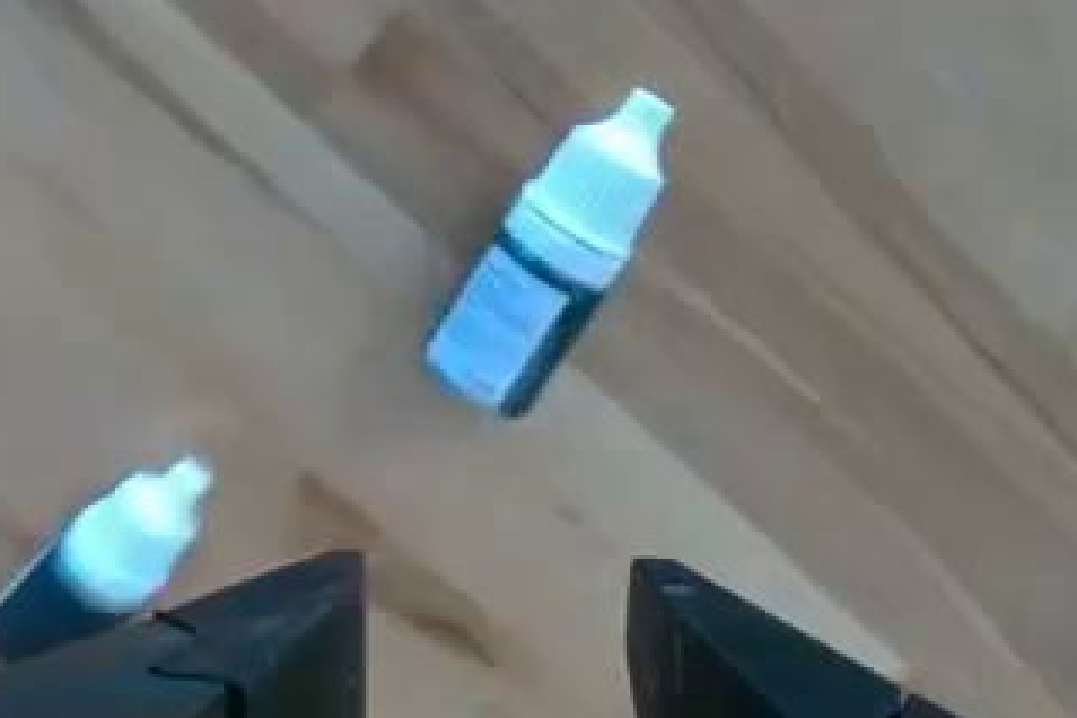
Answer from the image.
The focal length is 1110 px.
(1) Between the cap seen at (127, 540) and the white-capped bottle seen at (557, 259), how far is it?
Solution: Looks like 8.0 cm.
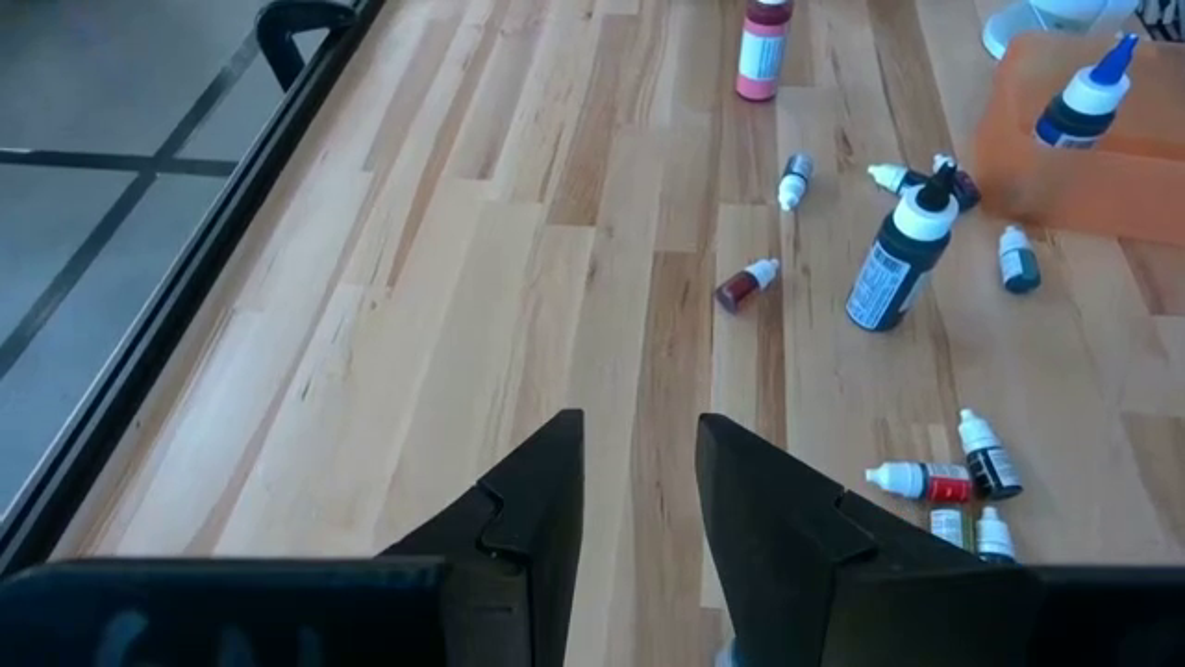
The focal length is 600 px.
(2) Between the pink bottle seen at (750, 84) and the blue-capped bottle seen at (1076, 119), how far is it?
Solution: Looks like 22.4 cm.
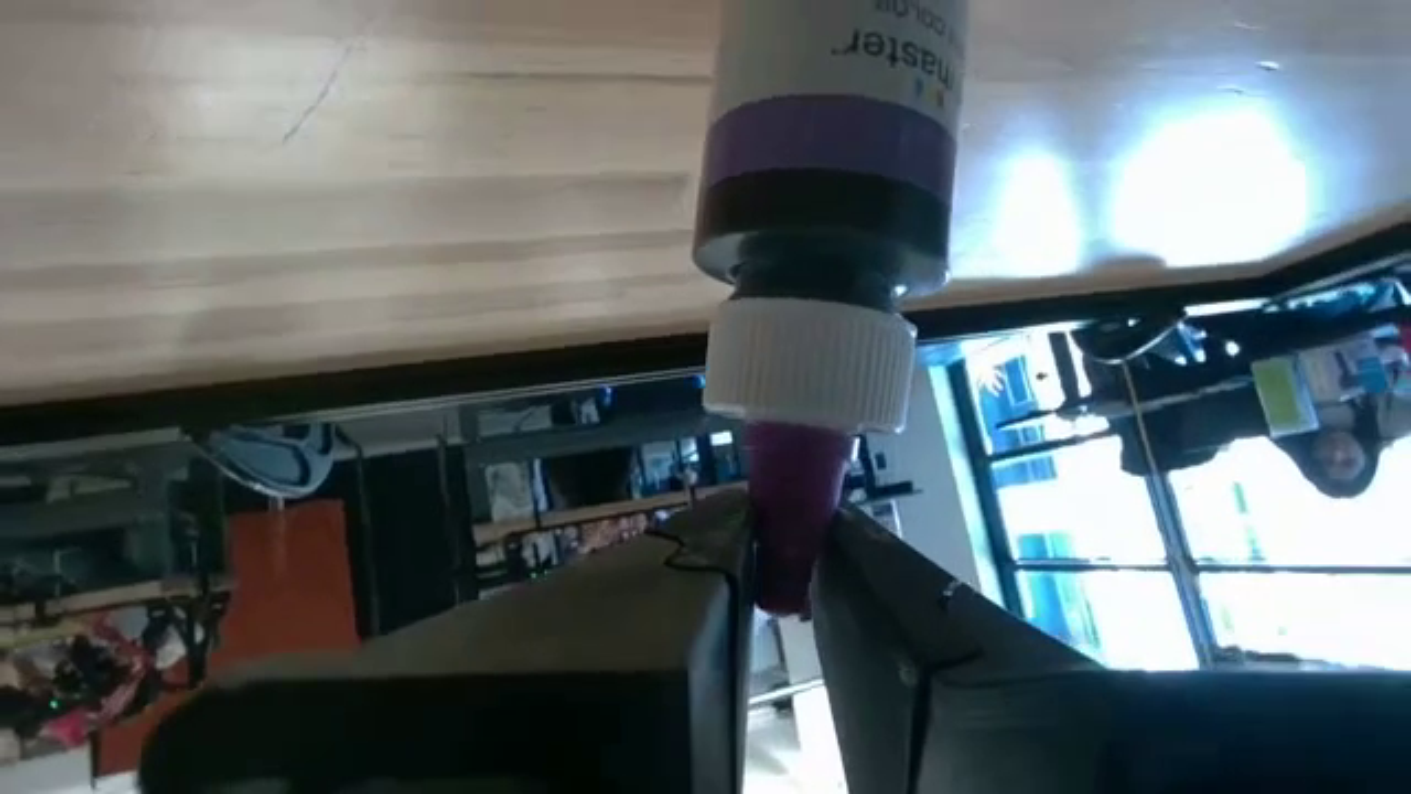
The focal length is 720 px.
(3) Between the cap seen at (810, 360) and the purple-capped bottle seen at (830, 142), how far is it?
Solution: Looks like 2.6 cm.
